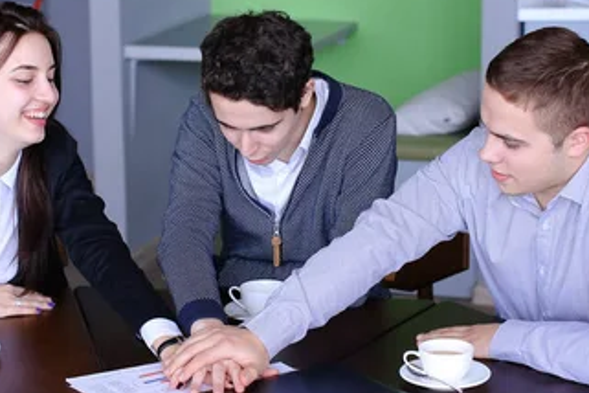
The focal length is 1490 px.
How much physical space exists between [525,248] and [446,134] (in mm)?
2448

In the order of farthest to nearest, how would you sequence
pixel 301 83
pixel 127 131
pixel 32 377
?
pixel 127 131, pixel 301 83, pixel 32 377

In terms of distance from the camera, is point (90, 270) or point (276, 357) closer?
point (276, 357)

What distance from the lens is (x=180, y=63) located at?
5.15 metres

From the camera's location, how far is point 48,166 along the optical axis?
2853 millimetres

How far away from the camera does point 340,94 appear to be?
294 centimetres

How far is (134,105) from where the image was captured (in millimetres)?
4794

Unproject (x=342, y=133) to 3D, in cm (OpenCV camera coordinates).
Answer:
(9, -12, 291)

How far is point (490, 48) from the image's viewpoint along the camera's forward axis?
462 cm

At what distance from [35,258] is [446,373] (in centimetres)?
96

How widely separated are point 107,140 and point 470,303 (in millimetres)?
1313

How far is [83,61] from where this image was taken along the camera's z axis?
22.1 feet

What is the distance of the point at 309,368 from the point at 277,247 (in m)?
0.71

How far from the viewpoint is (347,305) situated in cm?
249

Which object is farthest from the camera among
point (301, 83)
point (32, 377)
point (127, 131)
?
point (127, 131)

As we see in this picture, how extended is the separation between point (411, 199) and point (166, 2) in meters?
2.73

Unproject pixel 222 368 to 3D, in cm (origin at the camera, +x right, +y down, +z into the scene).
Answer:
(-10, 25, 217)

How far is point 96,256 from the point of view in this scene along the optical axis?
2784mm

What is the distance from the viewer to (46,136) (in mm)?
2909

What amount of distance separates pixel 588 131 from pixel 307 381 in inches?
22.7

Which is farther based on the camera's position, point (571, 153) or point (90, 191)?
point (90, 191)

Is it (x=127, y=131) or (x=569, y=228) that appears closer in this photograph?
(x=569, y=228)

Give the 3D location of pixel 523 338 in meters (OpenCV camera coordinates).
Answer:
(0.34, 0.21, 2.24)
